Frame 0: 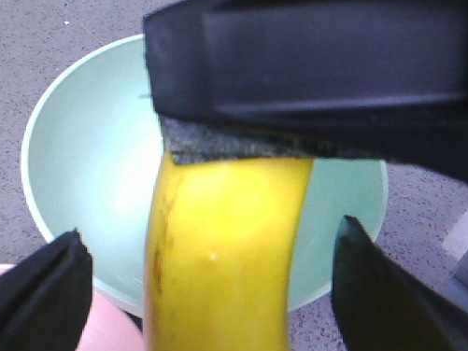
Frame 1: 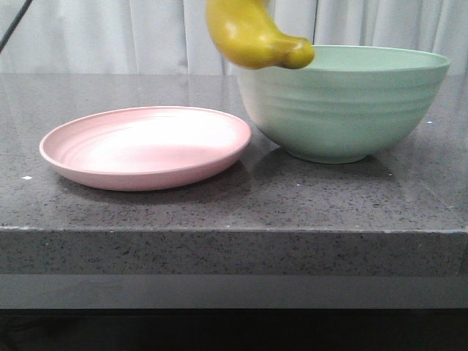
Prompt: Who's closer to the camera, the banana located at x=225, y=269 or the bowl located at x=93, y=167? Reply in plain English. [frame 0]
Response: The banana is in front.

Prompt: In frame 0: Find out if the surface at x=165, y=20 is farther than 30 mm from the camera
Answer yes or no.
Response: Yes.

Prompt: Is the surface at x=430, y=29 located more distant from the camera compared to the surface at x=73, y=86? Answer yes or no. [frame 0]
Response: No.

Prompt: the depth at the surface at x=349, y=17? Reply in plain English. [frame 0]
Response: Around 71 mm.

